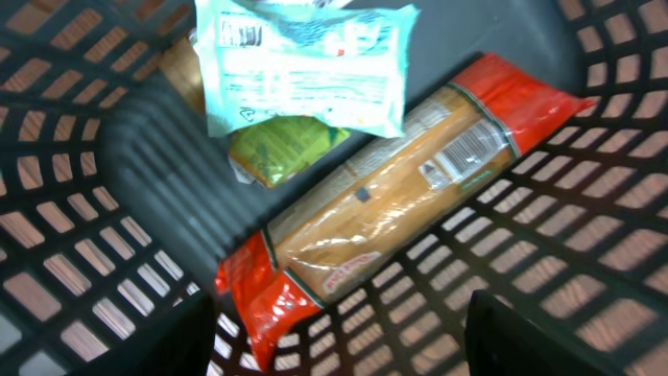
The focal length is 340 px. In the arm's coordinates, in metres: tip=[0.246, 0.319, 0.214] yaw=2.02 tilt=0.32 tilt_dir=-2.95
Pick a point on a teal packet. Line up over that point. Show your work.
Teal packet: at (303, 61)
Spot straight below the gripper: (316, 203)
Error right in the image ~ -0.009 m
Error up in the image ~ 0.092 m
Image right, in the arm's axes = (cos(yaw), sin(yaw)) = (cos(2.02), sin(2.02)) = (-0.434, 0.901)
Image up, in the arm's axes = (-sin(yaw), cos(yaw)) = (-0.901, -0.434)
Move = error right * image right + error up * image up = -0.009 * (-0.434, 0.901) + 0.092 * (-0.901, -0.434) = (-0.079, -0.048) m
Goal = tip + move = (0.246, 0.319) + (-0.079, -0.048) = (0.167, 0.271) m
Length of the move = sqrt((-0.079)**2 + (-0.048)**2) = 0.092 m
Lined up before the move (within 0.02 m)? 0.092 >= 0.02, so no
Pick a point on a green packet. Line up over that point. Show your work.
Green packet: at (284, 144)
Spot straight below the gripper: (316, 203)
Error right in the image ~ -0.021 m
Error up in the image ~ 0.044 m
Image right, in the arm's axes = (cos(yaw), sin(yaw)) = (cos(2.02), sin(2.02)) = (-0.434, 0.901)
Image up, in the arm's axes = (-sin(yaw), cos(yaw)) = (-0.901, -0.434)
Move = error right * image right + error up * image up = -0.021 * (-0.434, 0.901) + 0.044 * (-0.901, -0.434) = (-0.031, -0.038) m
Goal = tip + move = (0.246, 0.319) + (-0.031, -0.038) = (0.215, 0.281) m
Length of the move = sqrt((-0.031)**2 + (-0.038)**2) = 0.049 m
Lined up before the move (within 0.02 m)? 0.049 >= 0.02, so no
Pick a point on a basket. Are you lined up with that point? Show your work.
Basket: at (128, 209)
Spot straight below the gripper: (316, 203)
Error right in the image ~ -0.145 m
Error up in the image ~ -0.008 m
Image right, in the arm's axes = (cos(yaw), sin(yaw)) = (cos(2.02), sin(2.02)) = (-0.434, 0.901)
Image up, in the arm's axes = (-sin(yaw), cos(yaw)) = (-0.901, -0.434)
Move = error right * image right + error up * image up = -0.145 * (-0.434, 0.901) + (-0.008) * (-0.901, -0.434) = (0.070, -0.127) m
Goal = tip + move = (0.246, 0.319) + (0.070, -0.127) = (0.316, 0.192) m
Length of the move = sqrt(0.070**2 + (-0.127)**2) = 0.145 m
Lined up (within 0.02 m)? 0.145 >= 0.02, so no
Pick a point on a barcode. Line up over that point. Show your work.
Barcode: at (474, 147)
Spot straight below the gripper: (316, 203)
Error right in the image ~ 0.113 m
Error up in the image ~ 0.042 m
Image right, in the arm's axes = (cos(yaw), sin(yaw)) = (cos(2.02), sin(2.02)) = (-0.434, 0.901)
Image up, in the arm's axes = (-sin(yaw), cos(yaw)) = (-0.901, -0.434)
Move = error right * image right + error up * image up = 0.113 * (-0.434, 0.901) + 0.042 * (-0.901, -0.434) = (-0.087, 0.084) m
Goal = tip + move = (0.246, 0.319) + (-0.087, 0.084) = (0.159, 0.403) m
Length of the move = sqrt((-0.087)**2 + 0.084**2) = 0.121 m
Lined up before the move (within 0.02 m)? 0.121 >= 0.02, so no
